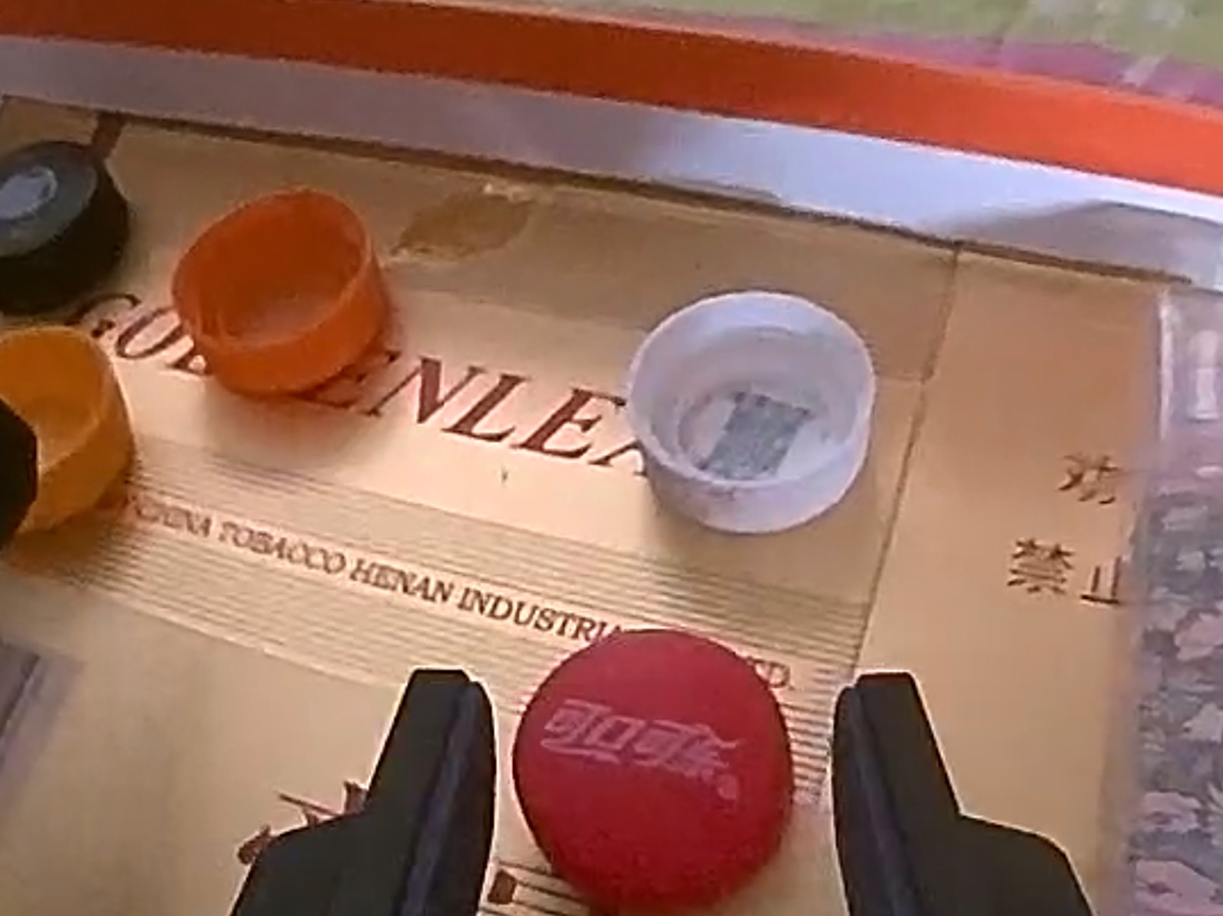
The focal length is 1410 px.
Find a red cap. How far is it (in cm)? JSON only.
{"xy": [654, 737], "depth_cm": 14.2}
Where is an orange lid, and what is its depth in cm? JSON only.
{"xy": [274, 295], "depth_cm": 19.9}
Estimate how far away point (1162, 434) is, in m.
0.154
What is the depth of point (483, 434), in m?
0.186
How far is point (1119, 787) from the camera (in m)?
0.138
